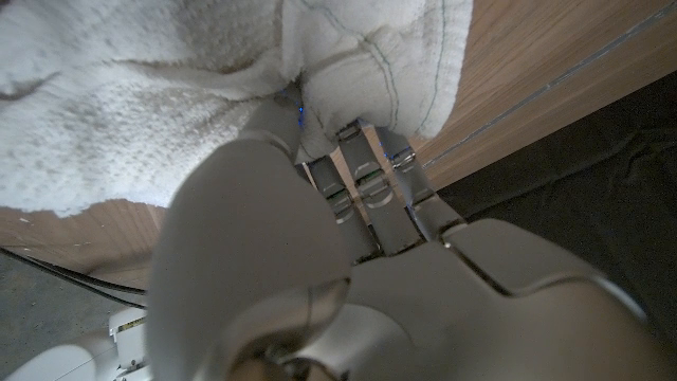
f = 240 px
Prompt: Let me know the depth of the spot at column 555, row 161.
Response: 17.5 inches.

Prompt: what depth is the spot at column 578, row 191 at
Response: 16.7 inches.

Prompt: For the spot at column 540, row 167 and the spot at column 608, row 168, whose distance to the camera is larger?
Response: The spot at column 540, row 167.

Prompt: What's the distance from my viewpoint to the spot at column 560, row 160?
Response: 17.3 inches.

